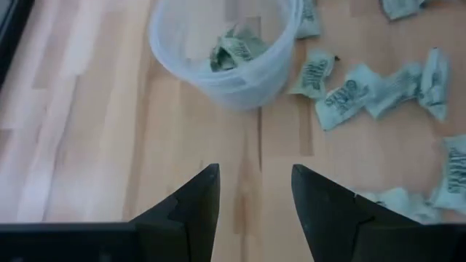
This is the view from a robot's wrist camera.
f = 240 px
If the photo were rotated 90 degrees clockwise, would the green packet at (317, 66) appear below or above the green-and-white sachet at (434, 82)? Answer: Above
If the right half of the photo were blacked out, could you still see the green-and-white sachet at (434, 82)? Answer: No
